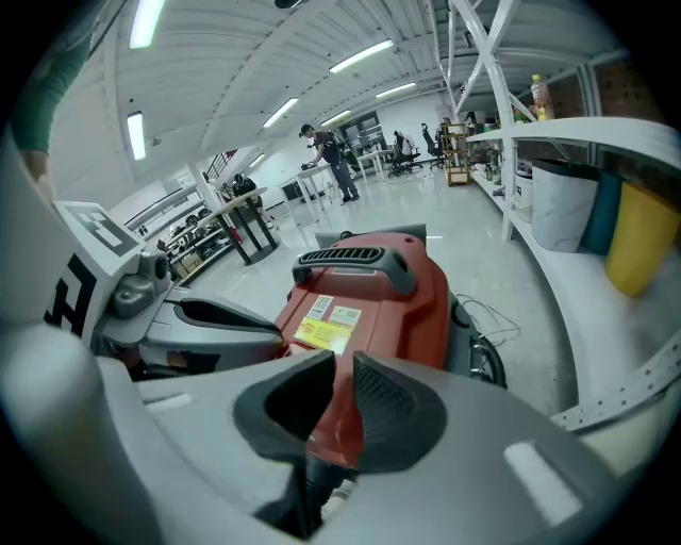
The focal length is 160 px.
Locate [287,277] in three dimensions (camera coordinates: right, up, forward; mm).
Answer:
(-427, -33, 1260)

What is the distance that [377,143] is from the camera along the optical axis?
4.06 meters

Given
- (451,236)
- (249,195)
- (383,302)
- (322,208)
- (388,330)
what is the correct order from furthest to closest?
(322,208) > (249,195) > (451,236) > (383,302) > (388,330)

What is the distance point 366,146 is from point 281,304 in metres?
5.28

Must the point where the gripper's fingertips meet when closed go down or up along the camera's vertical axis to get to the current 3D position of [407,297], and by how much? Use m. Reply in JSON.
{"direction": "up", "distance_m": 0.031}

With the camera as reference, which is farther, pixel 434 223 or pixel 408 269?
pixel 434 223

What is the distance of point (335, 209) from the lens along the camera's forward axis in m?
2.76

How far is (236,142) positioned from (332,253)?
5860mm

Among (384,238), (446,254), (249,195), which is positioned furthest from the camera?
(249,195)

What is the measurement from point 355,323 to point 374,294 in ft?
0.11

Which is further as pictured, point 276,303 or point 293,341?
point 276,303

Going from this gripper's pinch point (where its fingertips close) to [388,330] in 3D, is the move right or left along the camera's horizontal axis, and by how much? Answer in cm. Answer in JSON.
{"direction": "right", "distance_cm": 4.5}

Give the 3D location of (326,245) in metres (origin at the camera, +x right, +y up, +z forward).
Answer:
(-0.038, 0.073, 0.412)

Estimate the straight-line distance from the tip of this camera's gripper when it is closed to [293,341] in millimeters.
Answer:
60

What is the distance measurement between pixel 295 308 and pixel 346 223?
5.897 ft

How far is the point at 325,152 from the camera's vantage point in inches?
90.08

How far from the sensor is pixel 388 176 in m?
4.25

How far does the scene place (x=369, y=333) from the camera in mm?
125

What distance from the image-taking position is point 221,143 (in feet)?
9.89

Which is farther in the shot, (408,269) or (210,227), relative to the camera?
(210,227)

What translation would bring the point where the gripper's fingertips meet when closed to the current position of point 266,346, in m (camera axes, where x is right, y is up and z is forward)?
(-0.051, -0.004, 0.006)

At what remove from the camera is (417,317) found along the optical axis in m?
0.13

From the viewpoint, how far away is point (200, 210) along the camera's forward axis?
295.5cm

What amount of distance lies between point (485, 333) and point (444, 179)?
111.18 inches

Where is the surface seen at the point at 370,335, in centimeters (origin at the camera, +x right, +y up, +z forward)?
(2.4, -5.0, 12.3)

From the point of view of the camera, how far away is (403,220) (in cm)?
135.3

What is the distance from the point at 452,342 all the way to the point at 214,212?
2010 mm
